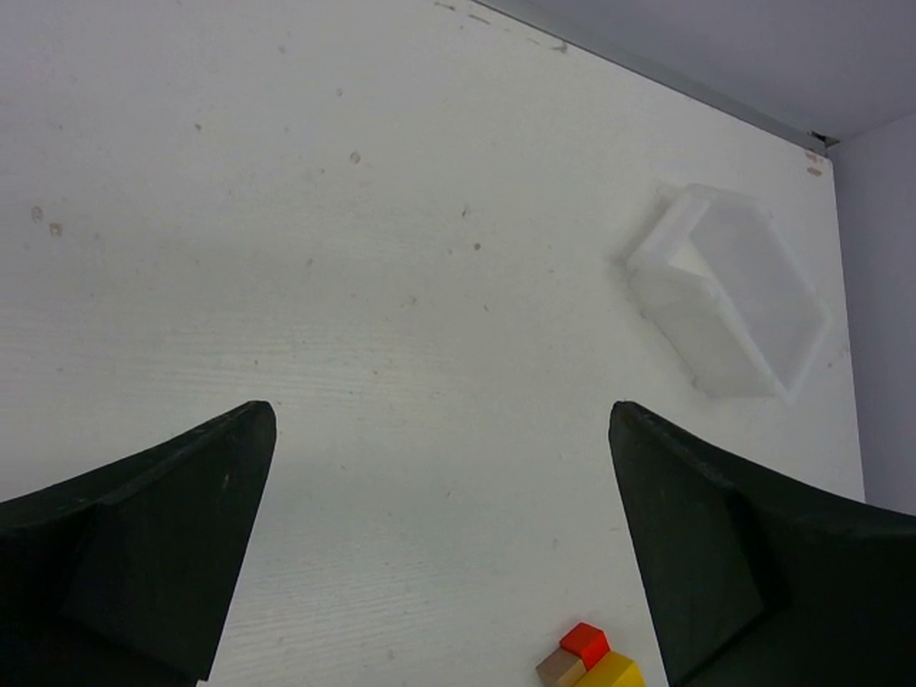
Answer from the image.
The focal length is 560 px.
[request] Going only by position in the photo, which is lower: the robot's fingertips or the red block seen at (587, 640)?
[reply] The red block seen at (587, 640).
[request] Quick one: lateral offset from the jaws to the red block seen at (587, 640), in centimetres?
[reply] 9.6 centimetres right.
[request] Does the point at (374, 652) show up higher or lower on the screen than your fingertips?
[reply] Lower.
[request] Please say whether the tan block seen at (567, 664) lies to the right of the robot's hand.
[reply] Yes.
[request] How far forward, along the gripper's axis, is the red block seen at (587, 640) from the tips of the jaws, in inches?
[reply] Around 1.1 inches.
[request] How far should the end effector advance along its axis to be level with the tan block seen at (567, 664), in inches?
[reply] Around 0.5 inches.
